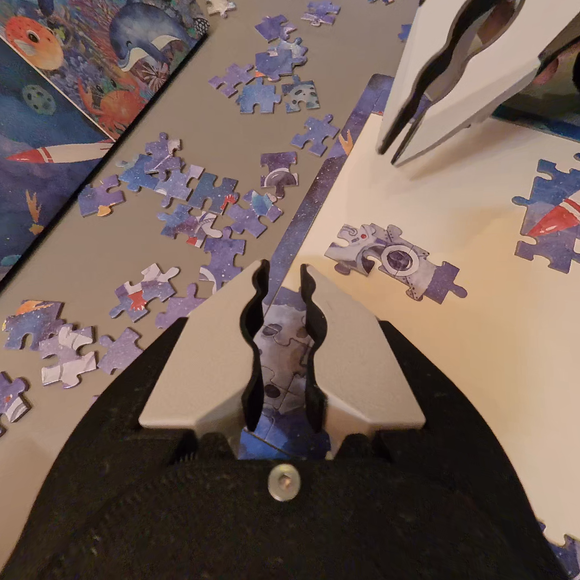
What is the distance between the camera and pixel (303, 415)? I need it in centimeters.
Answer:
15.0 cm
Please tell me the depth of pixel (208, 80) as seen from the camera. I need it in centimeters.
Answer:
24.2 cm
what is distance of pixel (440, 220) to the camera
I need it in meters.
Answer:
0.187 m
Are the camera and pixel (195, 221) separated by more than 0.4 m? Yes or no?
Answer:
No
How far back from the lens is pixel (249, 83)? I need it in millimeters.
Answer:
242 mm
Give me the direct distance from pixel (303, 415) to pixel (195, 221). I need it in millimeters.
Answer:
145 mm
